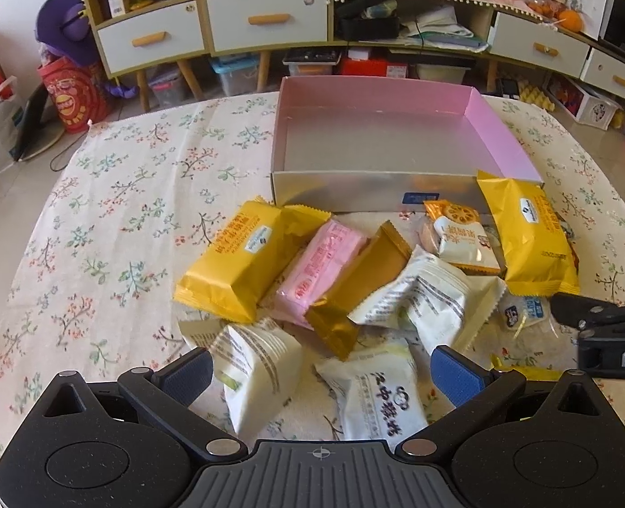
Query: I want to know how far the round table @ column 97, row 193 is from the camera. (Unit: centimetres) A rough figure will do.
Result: Approximately 34 cm.
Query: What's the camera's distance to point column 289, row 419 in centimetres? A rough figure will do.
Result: Approximately 19 cm.
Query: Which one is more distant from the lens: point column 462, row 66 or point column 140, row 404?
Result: Point column 462, row 66.
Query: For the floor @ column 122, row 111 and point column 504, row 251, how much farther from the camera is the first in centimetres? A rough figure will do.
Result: Approximately 86 cm.
